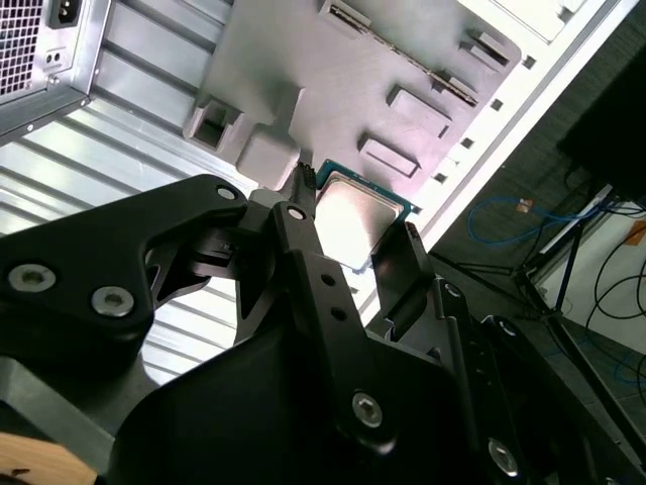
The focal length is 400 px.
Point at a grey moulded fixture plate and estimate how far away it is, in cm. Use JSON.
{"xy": [398, 75], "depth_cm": 32.8}
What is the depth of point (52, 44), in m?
0.281
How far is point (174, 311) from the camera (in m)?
0.476
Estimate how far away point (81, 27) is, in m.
0.303
